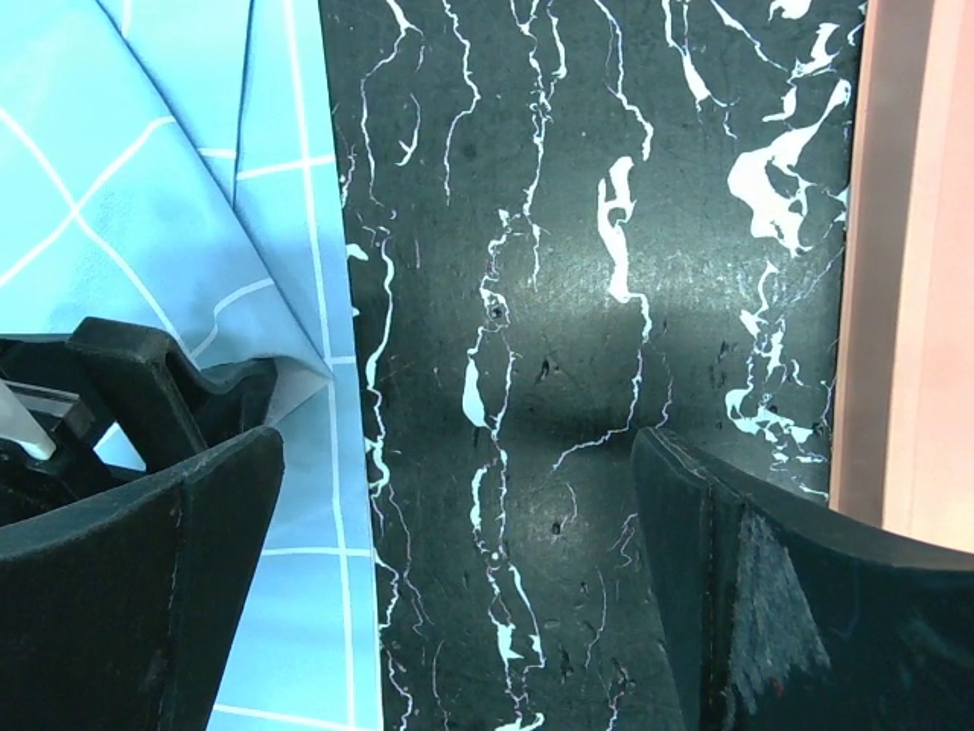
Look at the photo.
How far away along the pointing direction is the cloth seen at (171, 181) from the gripper fingertips in cm? Answer: About 14.4 cm.
